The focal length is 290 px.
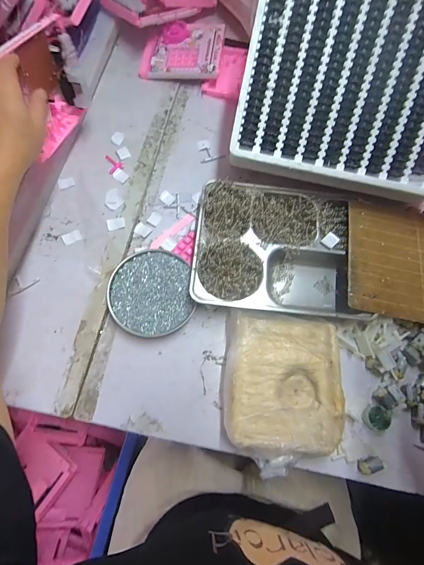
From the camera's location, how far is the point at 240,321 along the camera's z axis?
0.431 metres

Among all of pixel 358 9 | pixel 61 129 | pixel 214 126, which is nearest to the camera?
pixel 358 9

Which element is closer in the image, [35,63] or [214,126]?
[35,63]

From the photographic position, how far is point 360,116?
42.9cm

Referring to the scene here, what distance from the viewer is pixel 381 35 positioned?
39.9 centimetres

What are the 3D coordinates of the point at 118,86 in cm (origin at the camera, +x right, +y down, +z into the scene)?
(-18.7, -39.3, 58.5)

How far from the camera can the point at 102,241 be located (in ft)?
1.593

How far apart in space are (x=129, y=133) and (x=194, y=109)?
14.2 centimetres

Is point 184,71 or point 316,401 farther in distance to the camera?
point 184,71

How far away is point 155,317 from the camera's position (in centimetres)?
44.5

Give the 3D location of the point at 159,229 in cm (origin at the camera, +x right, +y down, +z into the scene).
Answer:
(-9.1, -9.3, 50.7)

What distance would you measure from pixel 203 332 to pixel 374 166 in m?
0.367

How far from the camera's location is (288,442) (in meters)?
0.383

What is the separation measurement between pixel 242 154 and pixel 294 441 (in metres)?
0.414

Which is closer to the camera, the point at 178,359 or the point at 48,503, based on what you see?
the point at 178,359

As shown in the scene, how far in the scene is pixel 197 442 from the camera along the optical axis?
0.407 meters

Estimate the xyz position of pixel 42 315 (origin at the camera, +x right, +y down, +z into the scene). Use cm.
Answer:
(-25.8, 5.0, 44.6)

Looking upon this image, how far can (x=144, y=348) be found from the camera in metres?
0.441

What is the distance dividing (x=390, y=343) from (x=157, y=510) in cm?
43.3

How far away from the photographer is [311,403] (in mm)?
415

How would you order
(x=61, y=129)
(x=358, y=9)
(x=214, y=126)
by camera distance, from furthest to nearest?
(x=214, y=126) > (x=61, y=129) > (x=358, y=9)

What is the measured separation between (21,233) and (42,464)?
1.659ft

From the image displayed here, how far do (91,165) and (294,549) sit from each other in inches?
23.55
